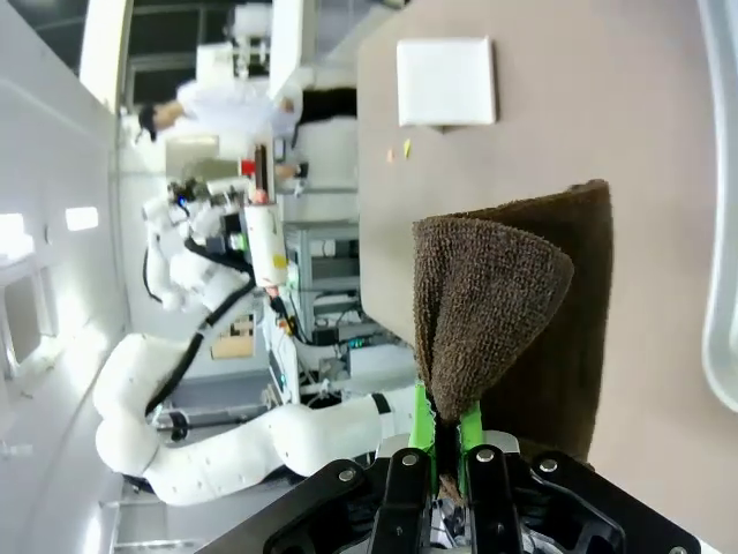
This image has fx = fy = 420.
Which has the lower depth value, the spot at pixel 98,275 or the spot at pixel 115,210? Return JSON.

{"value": "spot at pixel 98,275"}

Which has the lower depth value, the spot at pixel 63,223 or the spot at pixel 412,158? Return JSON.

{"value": "spot at pixel 412,158"}

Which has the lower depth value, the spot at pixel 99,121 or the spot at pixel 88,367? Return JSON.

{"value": "spot at pixel 88,367"}

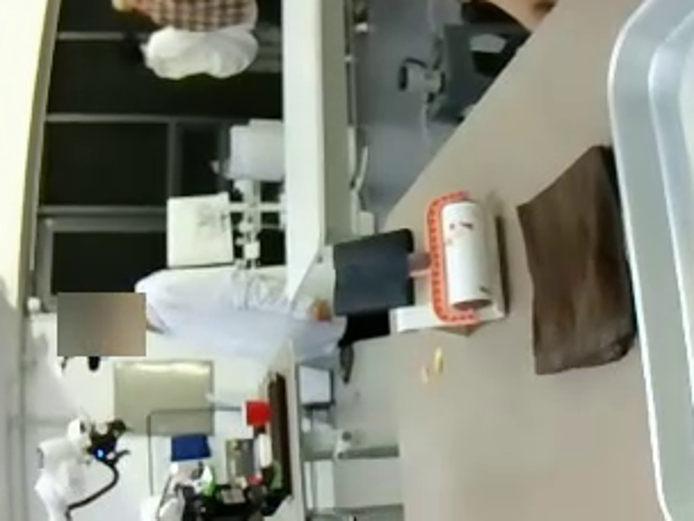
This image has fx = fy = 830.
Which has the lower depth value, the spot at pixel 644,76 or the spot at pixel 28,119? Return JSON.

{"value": "spot at pixel 644,76"}

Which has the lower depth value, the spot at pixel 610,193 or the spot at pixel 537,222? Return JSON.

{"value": "spot at pixel 610,193"}

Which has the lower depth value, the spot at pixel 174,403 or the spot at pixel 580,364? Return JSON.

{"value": "spot at pixel 580,364"}

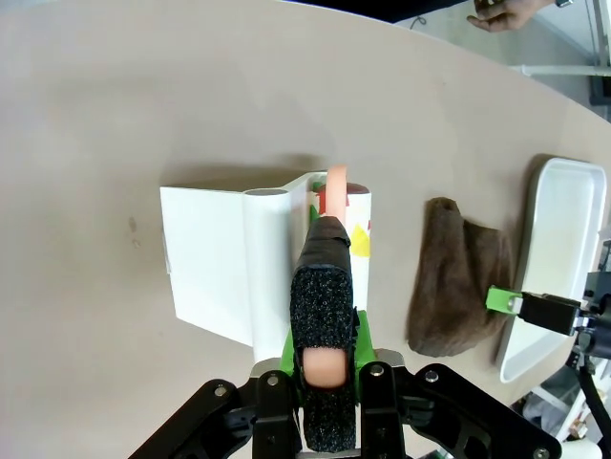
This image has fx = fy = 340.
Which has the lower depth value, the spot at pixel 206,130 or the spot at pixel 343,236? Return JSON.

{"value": "spot at pixel 343,236"}

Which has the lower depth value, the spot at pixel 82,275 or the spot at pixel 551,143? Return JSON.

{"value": "spot at pixel 82,275"}

